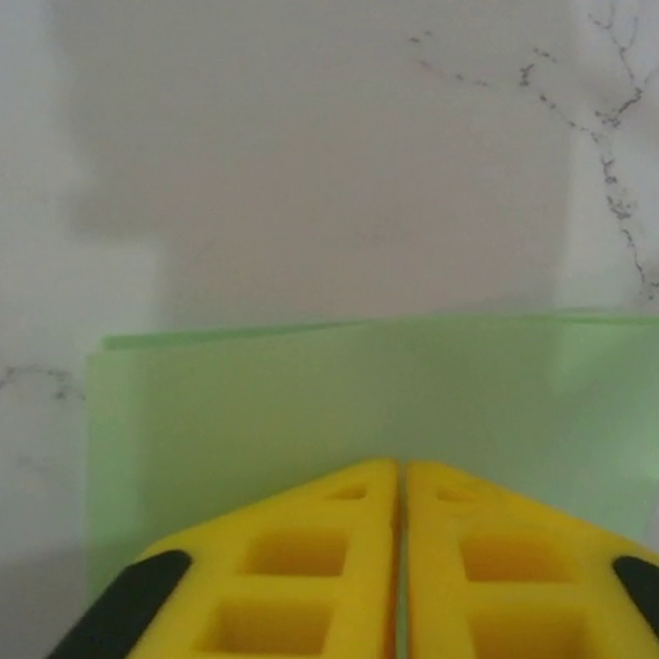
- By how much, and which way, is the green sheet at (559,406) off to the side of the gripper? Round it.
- 3 centimetres right
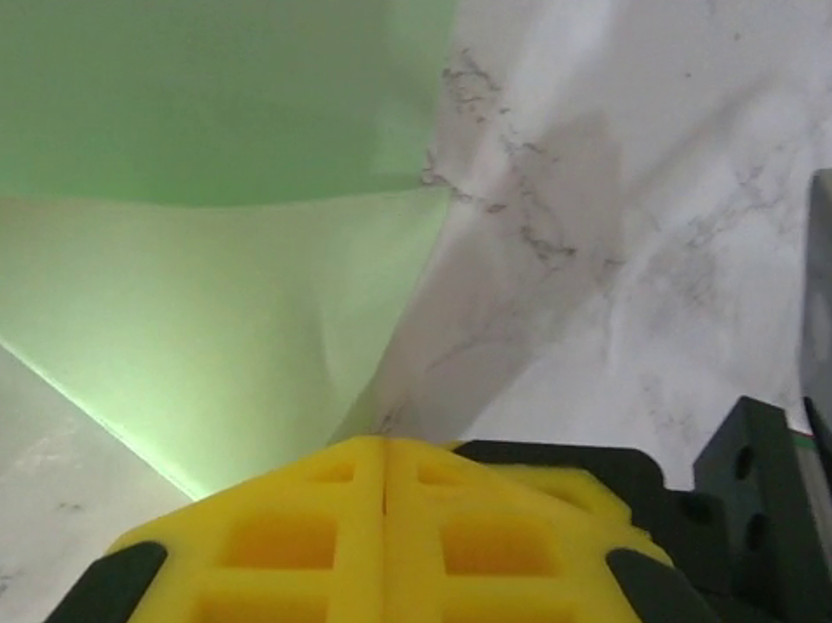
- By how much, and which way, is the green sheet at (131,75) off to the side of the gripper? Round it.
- 3 centimetres left
